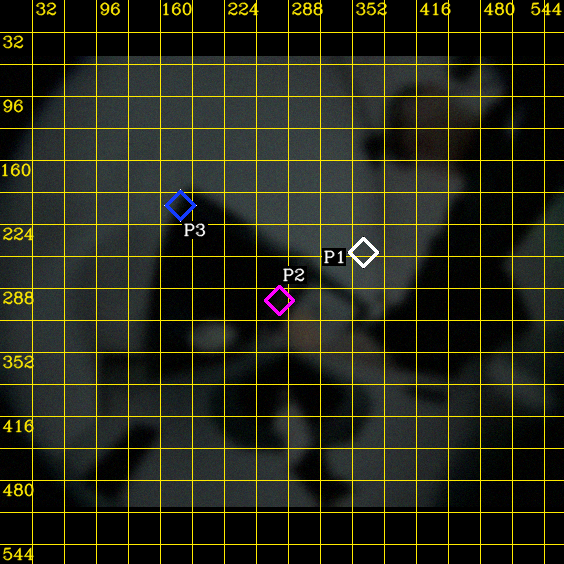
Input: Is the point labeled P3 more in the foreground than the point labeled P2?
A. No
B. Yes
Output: B
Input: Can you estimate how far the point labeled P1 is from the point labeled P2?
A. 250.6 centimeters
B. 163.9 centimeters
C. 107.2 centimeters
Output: A
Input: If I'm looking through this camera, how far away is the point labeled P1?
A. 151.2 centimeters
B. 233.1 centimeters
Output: B
